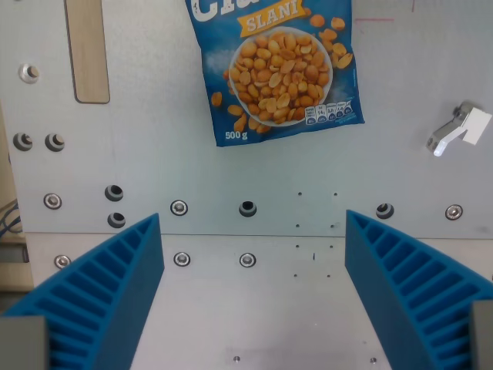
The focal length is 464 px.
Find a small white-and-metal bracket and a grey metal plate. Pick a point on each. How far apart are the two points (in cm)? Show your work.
Small white-and-metal bracket: at (458, 130), depth: about 36.6 cm
Grey metal plate: at (231, 161), depth: about 39.0 cm
Gap across the image: about 17.9 cm
Depth gap = 39.0 - 36.6 = 2.4 cm
Straight-line distance = sqrt(gap across the image^2 + depth gap^2) = sqrt(17.9^2 + 2.4^2) = 18.1 cm
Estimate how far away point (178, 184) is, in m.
0.40
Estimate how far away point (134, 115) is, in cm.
37.2
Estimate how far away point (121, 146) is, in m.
0.38
